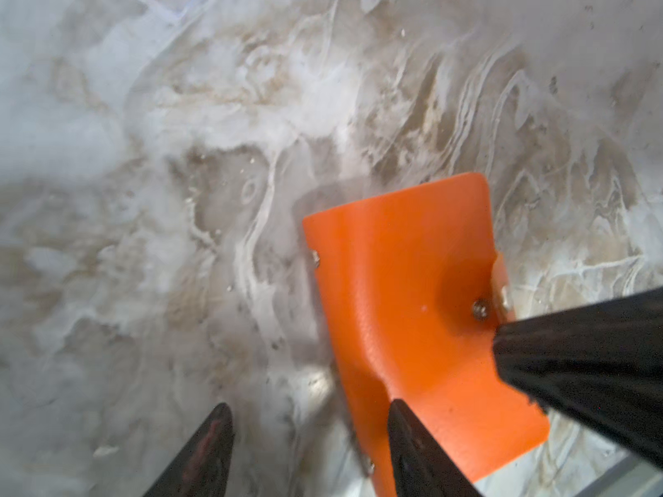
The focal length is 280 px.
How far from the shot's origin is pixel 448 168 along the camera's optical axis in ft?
0.453

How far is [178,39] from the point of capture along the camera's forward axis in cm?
9.8

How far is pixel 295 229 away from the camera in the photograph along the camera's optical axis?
0.108 metres

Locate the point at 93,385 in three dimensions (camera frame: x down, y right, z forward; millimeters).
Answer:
(40, -75, 81)

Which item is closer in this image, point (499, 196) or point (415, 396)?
point (415, 396)

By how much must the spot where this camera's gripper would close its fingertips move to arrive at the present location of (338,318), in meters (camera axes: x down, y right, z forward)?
(-0.031, 0.010, 0.008)

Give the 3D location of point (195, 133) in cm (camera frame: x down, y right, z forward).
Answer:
(-3.8, -4.9, 9.8)

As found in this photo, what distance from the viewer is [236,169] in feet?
0.334

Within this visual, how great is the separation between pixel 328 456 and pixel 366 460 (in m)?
0.014

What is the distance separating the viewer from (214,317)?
0.095 metres

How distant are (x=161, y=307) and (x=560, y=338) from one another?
0.117m

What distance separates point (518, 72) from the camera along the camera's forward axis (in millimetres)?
159

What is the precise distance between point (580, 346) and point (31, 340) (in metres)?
0.151

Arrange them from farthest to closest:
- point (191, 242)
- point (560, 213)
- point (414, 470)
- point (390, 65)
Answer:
1. point (560, 213)
2. point (390, 65)
3. point (191, 242)
4. point (414, 470)

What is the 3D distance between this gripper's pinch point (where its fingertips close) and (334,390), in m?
0.020

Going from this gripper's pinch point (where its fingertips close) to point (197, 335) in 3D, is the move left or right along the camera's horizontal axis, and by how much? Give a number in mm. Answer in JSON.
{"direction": "left", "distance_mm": 39}

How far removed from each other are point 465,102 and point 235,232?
4.90 inches

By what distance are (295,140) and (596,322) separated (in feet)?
0.343

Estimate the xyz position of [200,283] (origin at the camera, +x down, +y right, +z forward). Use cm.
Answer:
(1.2, -4.6, 9.4)

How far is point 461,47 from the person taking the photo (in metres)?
0.146

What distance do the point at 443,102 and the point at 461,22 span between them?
41 millimetres

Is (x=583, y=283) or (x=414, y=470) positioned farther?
(x=583, y=283)

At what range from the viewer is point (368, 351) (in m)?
0.098

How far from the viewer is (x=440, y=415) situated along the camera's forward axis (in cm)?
10.5

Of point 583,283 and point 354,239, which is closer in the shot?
point 354,239

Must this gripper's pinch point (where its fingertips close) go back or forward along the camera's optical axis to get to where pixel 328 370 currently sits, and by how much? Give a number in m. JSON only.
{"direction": "forward", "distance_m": 0.018}

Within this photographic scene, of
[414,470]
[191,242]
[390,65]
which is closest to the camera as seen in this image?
[414,470]
